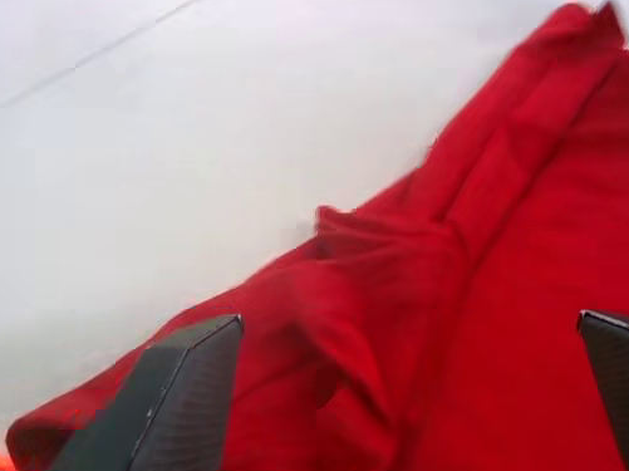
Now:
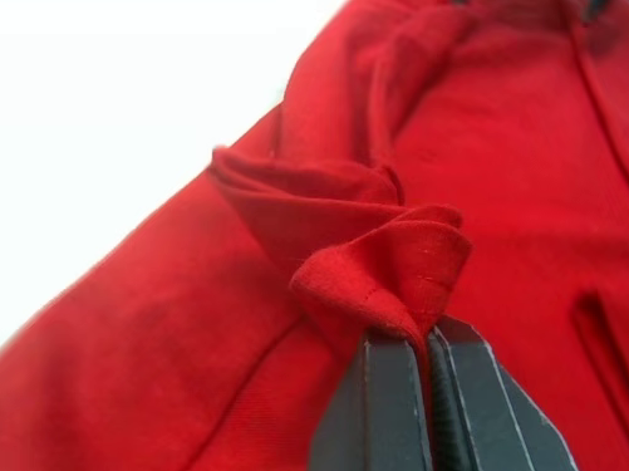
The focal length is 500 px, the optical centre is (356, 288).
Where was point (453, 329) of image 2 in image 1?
on the gripper
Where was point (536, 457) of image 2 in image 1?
on the gripper
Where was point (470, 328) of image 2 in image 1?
on the gripper
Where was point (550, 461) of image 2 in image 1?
on the gripper
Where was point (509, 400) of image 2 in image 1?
on the gripper
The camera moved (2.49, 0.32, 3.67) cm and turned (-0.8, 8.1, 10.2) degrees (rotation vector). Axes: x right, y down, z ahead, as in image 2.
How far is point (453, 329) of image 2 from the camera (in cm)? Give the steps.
In image 1: it moves with the camera, so can't triangulate
Depth ≈ 8.2 cm
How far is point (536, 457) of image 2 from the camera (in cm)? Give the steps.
In image 1: it moves with the camera, so can't triangulate
Depth ≈ 6.2 cm
